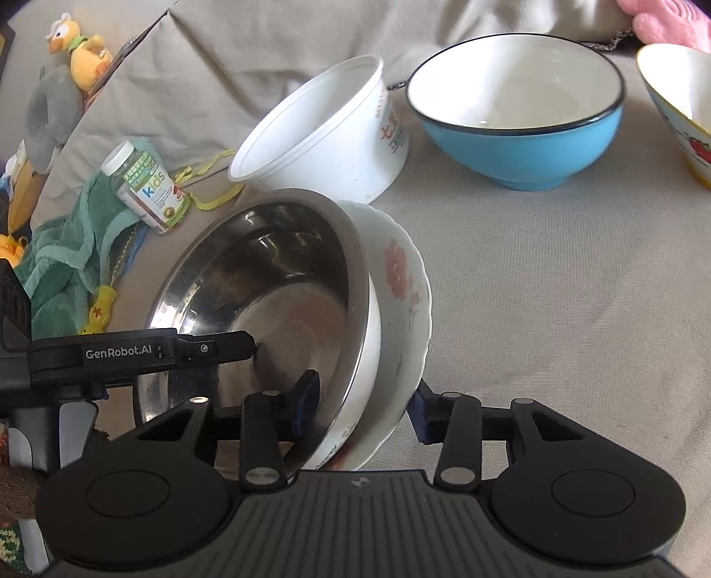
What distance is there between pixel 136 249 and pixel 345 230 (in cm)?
51.5

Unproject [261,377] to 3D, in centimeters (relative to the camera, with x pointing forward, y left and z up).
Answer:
(16.9, 5.2, -4.2)

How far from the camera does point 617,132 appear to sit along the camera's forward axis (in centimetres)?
17.1

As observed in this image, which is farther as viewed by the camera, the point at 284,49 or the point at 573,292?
the point at 284,49

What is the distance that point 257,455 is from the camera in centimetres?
6.3

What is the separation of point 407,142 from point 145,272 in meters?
0.421

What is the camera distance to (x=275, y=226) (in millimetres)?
164

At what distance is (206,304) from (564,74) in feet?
0.910

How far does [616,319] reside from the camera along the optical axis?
135 millimetres

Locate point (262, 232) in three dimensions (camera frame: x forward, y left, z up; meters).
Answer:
(0.169, 0.052, 0.035)

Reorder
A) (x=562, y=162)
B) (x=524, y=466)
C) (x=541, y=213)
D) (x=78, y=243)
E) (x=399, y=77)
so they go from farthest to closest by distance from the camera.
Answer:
(x=78, y=243) → (x=399, y=77) → (x=541, y=213) → (x=562, y=162) → (x=524, y=466)

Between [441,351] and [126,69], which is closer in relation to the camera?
[441,351]

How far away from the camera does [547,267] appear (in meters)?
0.165

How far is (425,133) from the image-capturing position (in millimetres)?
254

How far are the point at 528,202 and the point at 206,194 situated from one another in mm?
451

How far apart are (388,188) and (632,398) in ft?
0.706

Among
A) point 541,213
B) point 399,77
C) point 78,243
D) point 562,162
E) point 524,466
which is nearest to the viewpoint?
point 524,466

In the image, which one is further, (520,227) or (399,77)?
(399,77)

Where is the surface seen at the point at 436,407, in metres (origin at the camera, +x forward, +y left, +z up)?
(0.093, -0.022, -0.032)

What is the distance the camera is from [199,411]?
0.078 metres

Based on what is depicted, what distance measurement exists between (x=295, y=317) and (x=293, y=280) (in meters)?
0.020

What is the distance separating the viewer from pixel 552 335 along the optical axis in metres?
0.151

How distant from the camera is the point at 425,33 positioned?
0.977 ft
